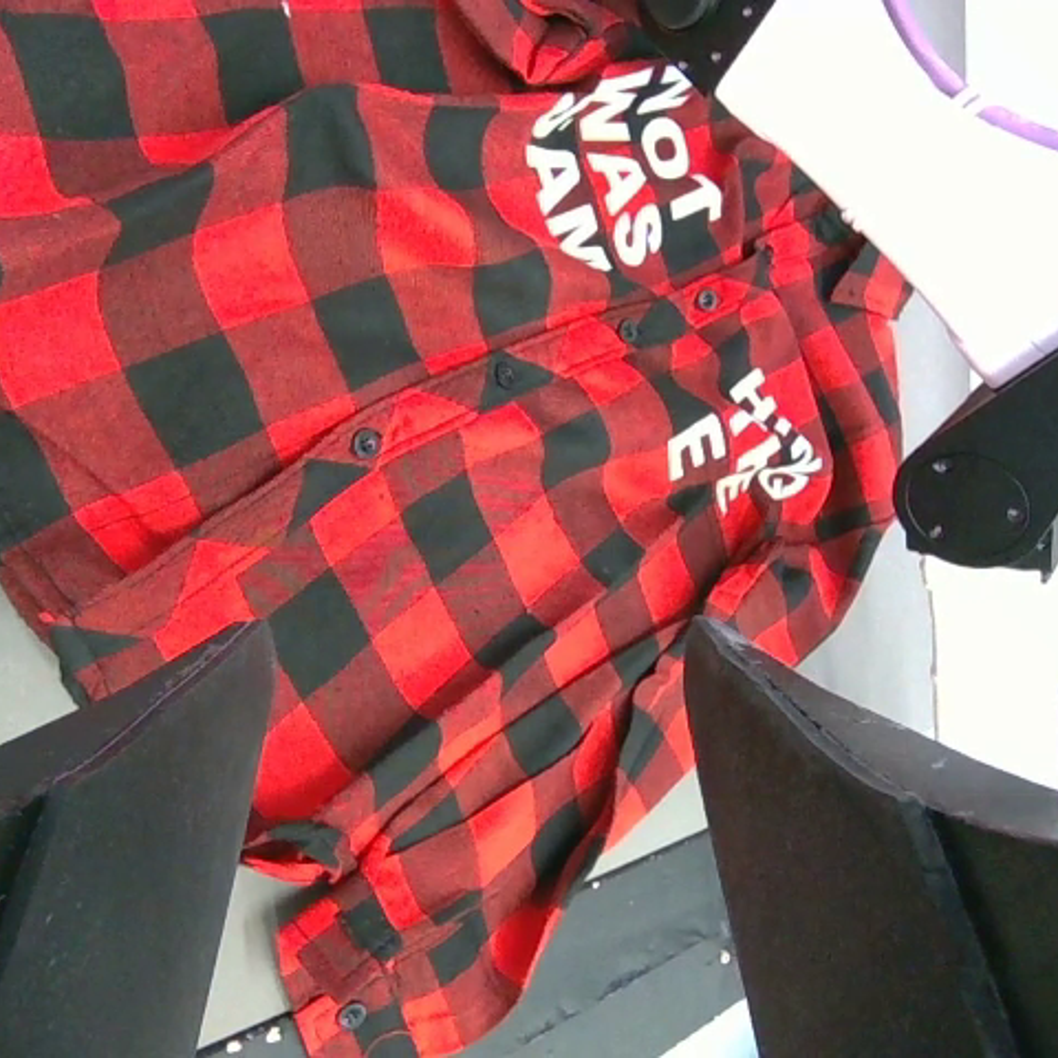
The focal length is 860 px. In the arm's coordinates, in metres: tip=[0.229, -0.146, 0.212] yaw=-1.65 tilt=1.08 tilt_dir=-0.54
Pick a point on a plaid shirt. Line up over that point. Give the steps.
Plaid shirt: pixel (400, 331)
Going straight down, the gripper lands at: (138, 606)
Offset right in the image ≈ 0.112 m
Offset up in the image ≈ 0.114 m
Image right, in the arm's axes = (cos(yaw), sin(yaw)) = (cos(-1.65), sin(-1.65)) = (-0.079, -0.997)
Image up, in the arm's axes = (-sin(yaw), cos(yaw)) = (0.997, -0.079)
Move = offset right * image right + offset up * image up = 0.112 * (-0.079, -0.997) + 0.114 * (0.997, -0.079) = (0.105, -0.121) m
Goal = tip + move = (0.229, -0.146) + (0.105, -0.121) = (0.334, -0.267) m
Length of the move = sqrt(0.105^2 + (-0.121)^2) = 0.160 m
Lined up already (within 0.02 m)? 0.160 >= 0.02, so no
